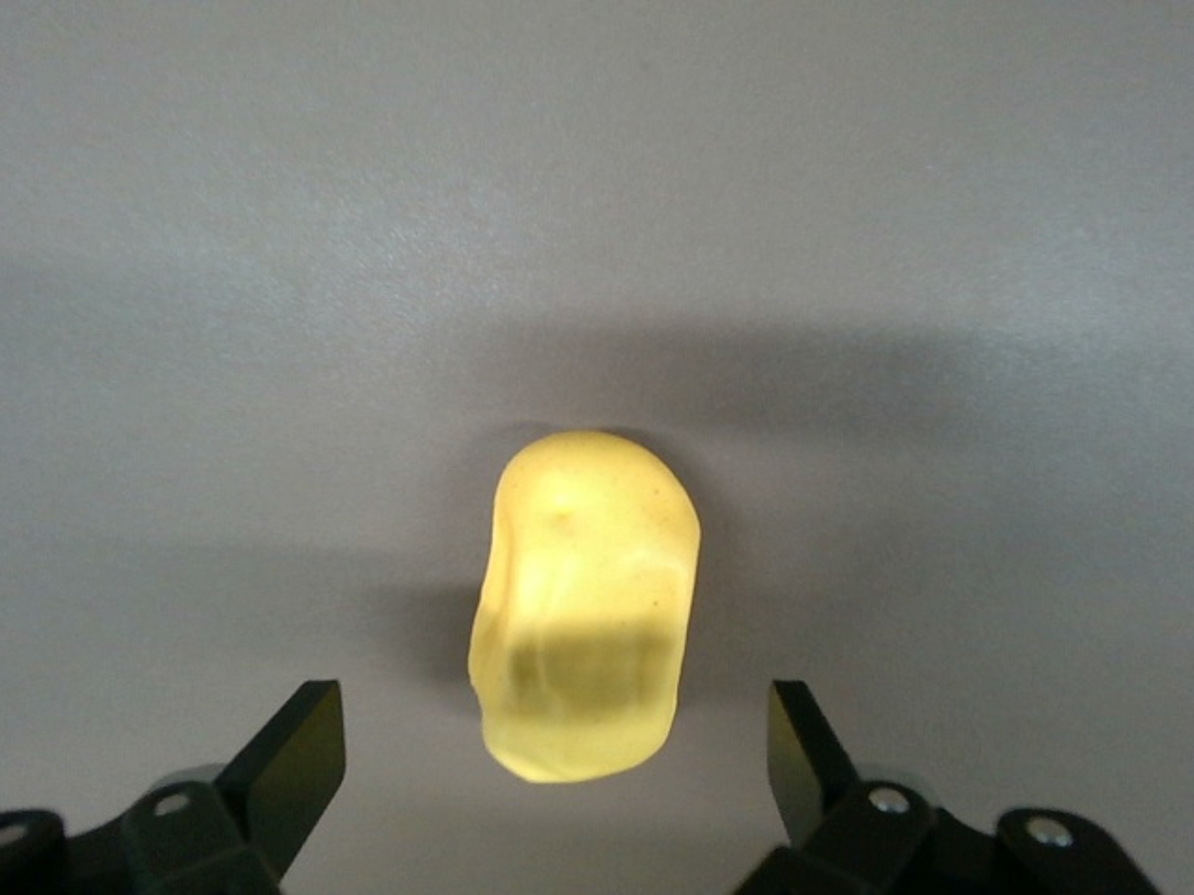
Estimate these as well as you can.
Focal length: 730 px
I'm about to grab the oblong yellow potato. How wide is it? 51 millimetres
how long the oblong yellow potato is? 86 millimetres
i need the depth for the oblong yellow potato 166 millimetres
